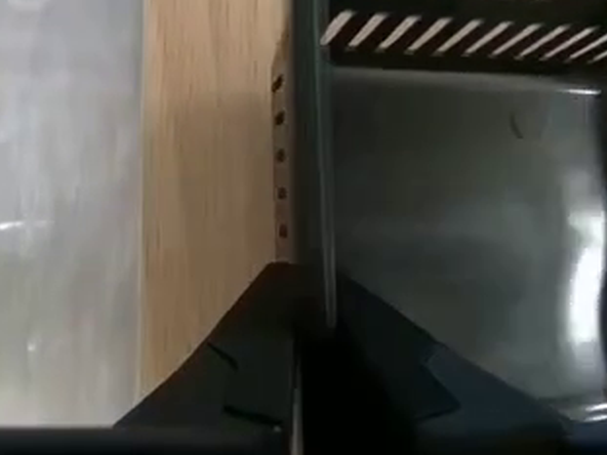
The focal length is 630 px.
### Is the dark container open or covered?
The dark container looks open, with its inside in view.

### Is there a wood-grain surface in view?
Yes, a light wood-grain surface is in view.

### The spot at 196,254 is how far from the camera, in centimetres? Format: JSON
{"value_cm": 17.6}

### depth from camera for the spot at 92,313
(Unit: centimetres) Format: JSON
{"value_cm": 16.8}

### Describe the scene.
A close view shows dark gripper jaws at the bottom, near the edge of a dark container with a row of slanted slots. A strip of light wood-grain surface runs down the left of the container, with a shiny grey surface at the far left. The inside of the container looks dark and glossy.

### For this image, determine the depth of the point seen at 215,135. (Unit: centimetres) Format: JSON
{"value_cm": 17.7}

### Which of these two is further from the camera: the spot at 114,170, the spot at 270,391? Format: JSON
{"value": "spot at 114,170"}

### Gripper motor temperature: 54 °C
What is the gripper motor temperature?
The gripper motor temperature is 54 °C.

